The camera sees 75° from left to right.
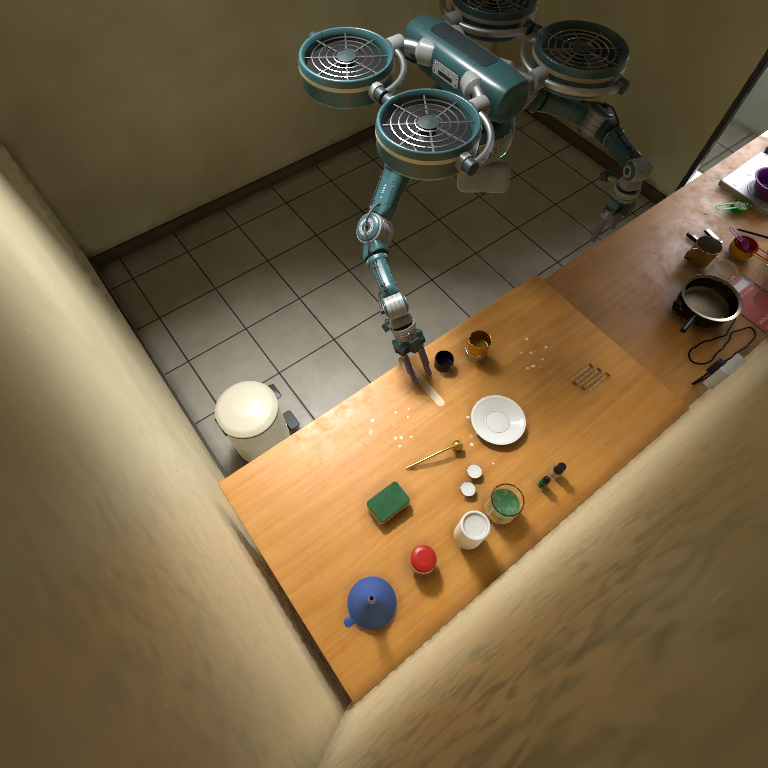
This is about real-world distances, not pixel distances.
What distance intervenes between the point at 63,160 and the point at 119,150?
24.8 centimetres

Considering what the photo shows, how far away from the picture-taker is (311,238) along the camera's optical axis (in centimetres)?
289.2

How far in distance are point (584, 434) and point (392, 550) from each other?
0.613 metres

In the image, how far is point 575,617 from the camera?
0.301m

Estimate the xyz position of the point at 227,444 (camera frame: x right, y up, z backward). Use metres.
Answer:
(-0.722, -0.279, -2.289)

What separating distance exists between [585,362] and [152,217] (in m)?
2.435

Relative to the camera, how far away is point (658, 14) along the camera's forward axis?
8.224ft

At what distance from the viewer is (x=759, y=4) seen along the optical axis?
7.132 ft

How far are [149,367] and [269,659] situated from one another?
5.244 feet

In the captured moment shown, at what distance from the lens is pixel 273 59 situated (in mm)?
2532

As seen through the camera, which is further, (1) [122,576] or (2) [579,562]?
(2) [579,562]

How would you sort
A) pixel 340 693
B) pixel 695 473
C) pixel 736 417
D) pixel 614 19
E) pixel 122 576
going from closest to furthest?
1. pixel 122 576
2. pixel 695 473
3. pixel 736 417
4. pixel 340 693
5. pixel 614 19

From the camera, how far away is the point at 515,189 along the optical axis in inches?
122.35

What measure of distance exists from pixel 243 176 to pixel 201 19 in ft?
2.710

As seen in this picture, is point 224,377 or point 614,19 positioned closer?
point 224,377

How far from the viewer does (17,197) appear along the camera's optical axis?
1383 millimetres

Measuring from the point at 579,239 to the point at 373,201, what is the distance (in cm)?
201.7

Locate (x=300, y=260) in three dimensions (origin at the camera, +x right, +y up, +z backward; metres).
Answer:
(-0.473, 0.700, -2.812)

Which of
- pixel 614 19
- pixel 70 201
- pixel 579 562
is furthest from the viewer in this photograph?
pixel 614 19

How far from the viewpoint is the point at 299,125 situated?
9.555 ft

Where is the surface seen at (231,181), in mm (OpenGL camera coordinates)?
(-892, 1184, -2902)

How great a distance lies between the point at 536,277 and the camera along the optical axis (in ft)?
5.319
